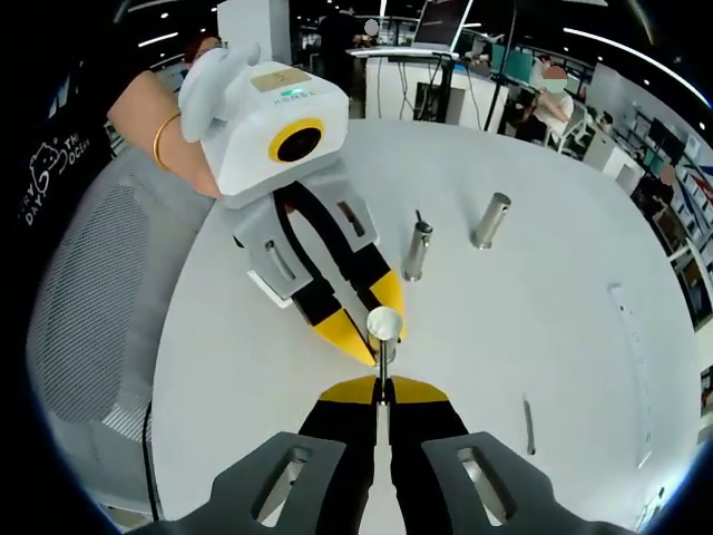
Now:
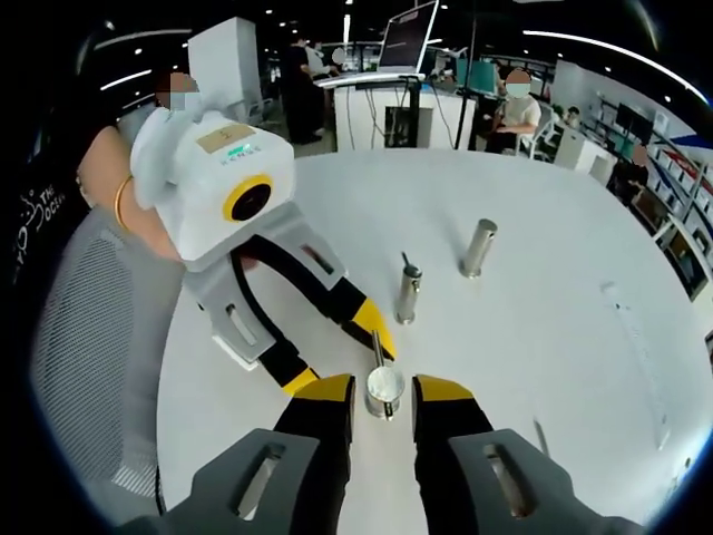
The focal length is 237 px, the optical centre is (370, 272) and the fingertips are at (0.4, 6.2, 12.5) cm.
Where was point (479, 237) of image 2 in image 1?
[493, 209]
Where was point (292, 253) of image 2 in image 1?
[327, 208]
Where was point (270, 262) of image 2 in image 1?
[305, 212]
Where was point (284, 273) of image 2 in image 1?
[316, 226]
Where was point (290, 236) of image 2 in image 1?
[328, 190]
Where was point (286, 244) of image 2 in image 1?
[324, 197]
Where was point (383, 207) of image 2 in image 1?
[405, 173]
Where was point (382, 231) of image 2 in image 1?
[401, 194]
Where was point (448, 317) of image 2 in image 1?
[454, 281]
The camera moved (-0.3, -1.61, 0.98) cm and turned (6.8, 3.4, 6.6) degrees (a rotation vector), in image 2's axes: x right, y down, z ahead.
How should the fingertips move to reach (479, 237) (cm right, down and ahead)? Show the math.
Same point in image 1: (493, 209)
Lens distortion: too large to triangulate
Depth by eye ≈ 20.6 cm
Right of the camera ≈ 10.3 cm
Down from the camera ≈ -3.4 cm
From the fingertips = (right, down, depth) − fingertips = (10.3, -3.4, 20.6) − (0.4, 6.2, 12.5) = (9.9, -9.6, 8.1) cm
Between the fingers? no
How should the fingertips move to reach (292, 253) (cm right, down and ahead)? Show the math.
Same point in image 1: (327, 208)
Lens distortion: too large to triangulate
Depth by eye ≈ 14.5 cm
Right of the camera ≈ -5.0 cm
Down from the camera ≈ -1.2 cm
From the fingertips = (right, down, depth) − fingertips = (-5.0, -1.2, 14.5) − (0.4, 6.2, 12.5) = (-5.4, -7.4, 2.0) cm
Between the fingers? no
